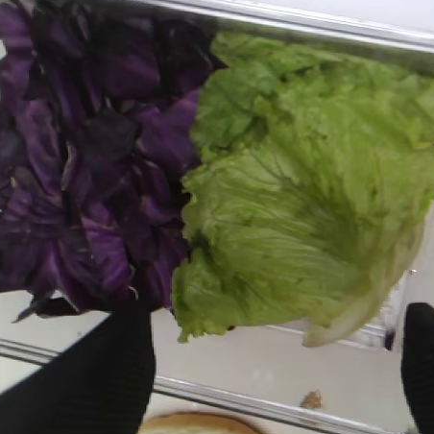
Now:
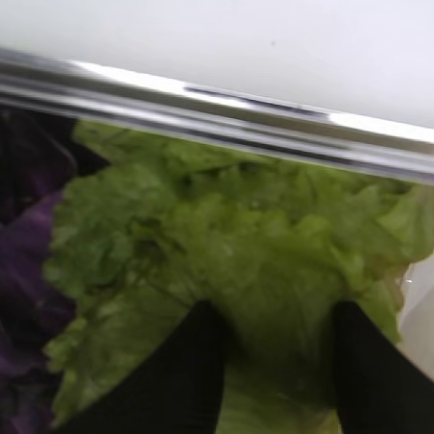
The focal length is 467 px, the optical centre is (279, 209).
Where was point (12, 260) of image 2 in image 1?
[167, 134]
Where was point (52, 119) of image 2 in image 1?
[198, 36]
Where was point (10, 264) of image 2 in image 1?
[166, 137]
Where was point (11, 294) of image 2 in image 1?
[165, 158]
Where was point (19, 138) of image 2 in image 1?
[177, 49]
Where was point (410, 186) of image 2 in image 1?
out of view
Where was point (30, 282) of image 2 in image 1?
[179, 150]
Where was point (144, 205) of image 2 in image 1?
[257, 90]
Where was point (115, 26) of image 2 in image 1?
out of view
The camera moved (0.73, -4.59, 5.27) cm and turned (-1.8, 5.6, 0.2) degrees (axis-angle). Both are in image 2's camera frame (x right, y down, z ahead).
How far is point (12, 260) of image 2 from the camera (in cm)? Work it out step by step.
In image 1: (167, 134)
Lens distortion: small
With the camera's turn undone = (167, 134) rotated by (1.8, -5.6, -0.2) degrees = (116, 117)
Parallax in y = 117 − 260 = -143 px
Pixels from centre = 117 − 209 = -92 px
Depth = (focal length × move down − pixels from centre × move ahead) / parallax = (467 × (-4.59) − (-92) × 5.27) / (-143) = (-2143.53 − (-484.84)) / (-143) = -1658.69 / (-143) = 11.6 cm
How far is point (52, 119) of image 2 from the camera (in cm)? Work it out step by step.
In image 1: (198, 36)
Lens distortion: small
With the camera's turn undone = (198, 36) rotated by (1.8, -5.6, -0.2) degrees = (148, 15)
Parallax in y = 15 − 119 = -104 px
Pixels from centre = 15 − 209 = -194 px
Depth = (focal length × move down − pixels from centre × move ahead) / parallax = (467 × (-4.59) − (-194) × 5.27) / (-104) = (-2143.53 − (-1022.38)) / (-104) = -1121.15 / (-104) = 10.8 cm
